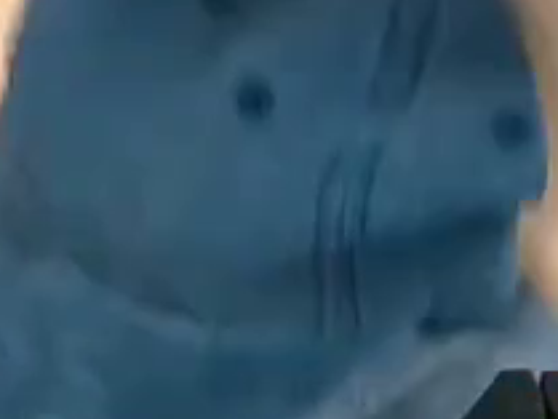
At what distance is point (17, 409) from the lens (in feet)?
0.89

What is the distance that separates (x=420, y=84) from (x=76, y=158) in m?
0.10

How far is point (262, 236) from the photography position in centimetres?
22.0

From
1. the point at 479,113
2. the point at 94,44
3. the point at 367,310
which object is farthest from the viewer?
the point at 94,44

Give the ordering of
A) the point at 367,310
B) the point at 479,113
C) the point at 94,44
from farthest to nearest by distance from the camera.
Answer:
the point at 94,44, the point at 367,310, the point at 479,113

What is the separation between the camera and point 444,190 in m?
0.20

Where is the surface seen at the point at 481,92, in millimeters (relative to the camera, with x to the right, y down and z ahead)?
(49, -28, 205)

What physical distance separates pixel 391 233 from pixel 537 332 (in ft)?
0.18

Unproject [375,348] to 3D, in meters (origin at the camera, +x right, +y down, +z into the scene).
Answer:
(0.027, 0.039, 0.240)

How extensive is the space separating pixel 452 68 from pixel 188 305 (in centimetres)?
9.3

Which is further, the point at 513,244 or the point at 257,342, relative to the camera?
the point at 257,342

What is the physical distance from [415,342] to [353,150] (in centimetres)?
6.4

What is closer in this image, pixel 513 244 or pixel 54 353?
pixel 513 244

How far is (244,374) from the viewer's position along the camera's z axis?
249 mm

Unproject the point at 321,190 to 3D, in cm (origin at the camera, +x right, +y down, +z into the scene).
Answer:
(1.1, -0.4, 20.9)

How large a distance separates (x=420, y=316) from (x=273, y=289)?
0.131 feet

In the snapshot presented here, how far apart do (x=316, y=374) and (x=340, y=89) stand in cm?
8.3

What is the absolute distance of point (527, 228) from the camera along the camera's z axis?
248 mm

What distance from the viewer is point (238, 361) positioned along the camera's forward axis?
246mm

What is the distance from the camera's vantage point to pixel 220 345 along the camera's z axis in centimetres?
24.3

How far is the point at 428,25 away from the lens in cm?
21.6

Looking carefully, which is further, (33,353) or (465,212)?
(33,353)

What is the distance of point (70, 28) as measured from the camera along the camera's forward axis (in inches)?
10.19
